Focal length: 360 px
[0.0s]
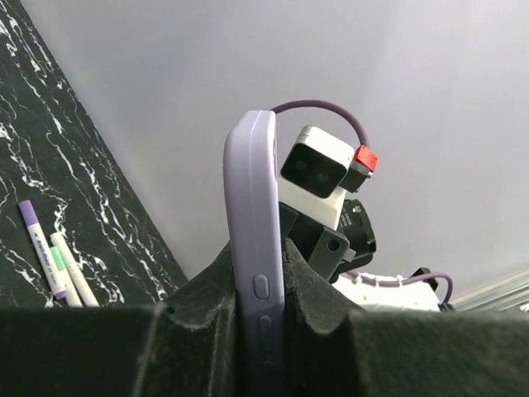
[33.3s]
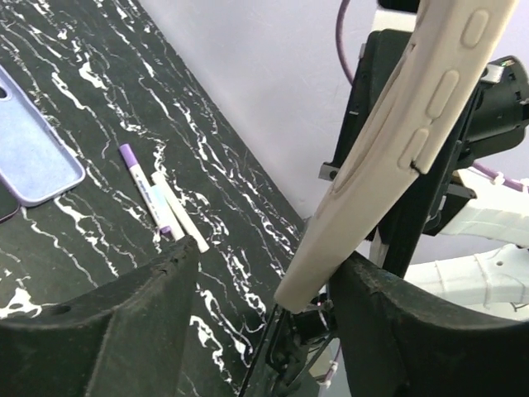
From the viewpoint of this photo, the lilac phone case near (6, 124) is 34.7 cm away.
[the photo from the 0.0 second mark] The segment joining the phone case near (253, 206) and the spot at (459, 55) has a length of 71.9 cm.
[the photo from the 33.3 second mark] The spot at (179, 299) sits 11.6 cm from the camera.
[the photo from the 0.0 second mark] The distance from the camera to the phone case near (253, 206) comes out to 9.0 cm.
